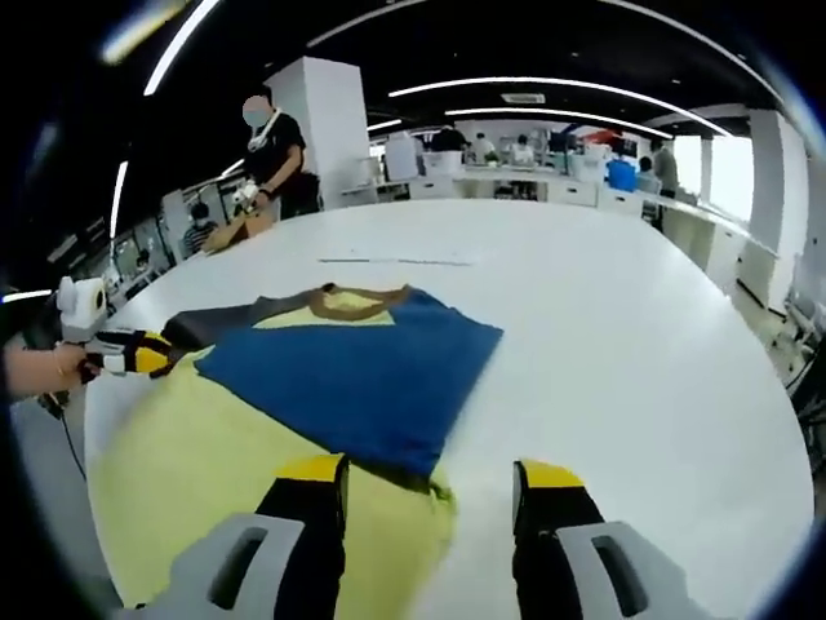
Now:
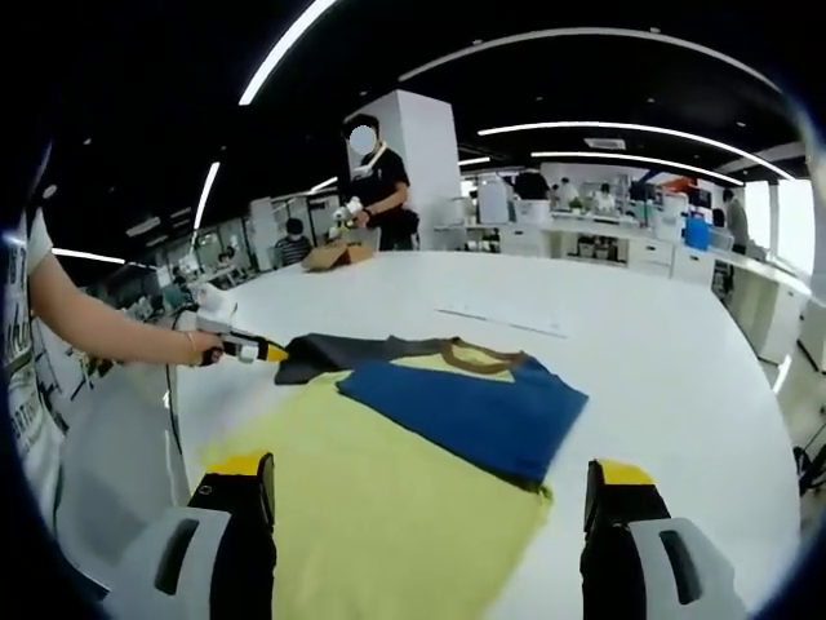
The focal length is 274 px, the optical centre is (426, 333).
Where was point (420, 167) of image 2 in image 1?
[325, 133]
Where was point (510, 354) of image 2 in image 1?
[392, 292]
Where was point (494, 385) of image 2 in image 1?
[368, 332]
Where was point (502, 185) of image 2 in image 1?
[411, 140]
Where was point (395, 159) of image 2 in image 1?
[290, 123]
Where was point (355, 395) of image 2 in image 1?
[211, 375]
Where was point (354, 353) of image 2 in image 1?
[218, 324]
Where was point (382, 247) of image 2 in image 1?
[283, 216]
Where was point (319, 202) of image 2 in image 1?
[230, 186]
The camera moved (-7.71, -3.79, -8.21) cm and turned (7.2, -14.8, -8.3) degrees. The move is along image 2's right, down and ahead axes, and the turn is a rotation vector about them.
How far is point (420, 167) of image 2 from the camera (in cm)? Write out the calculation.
In image 1: (325, 133)
Lens distortion: too large to triangulate
Depth by eye: about 256.4 cm
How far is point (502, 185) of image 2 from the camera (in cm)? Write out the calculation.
In image 1: (411, 140)
Lens distortion: too large to triangulate
Depth by eye: about 217.0 cm
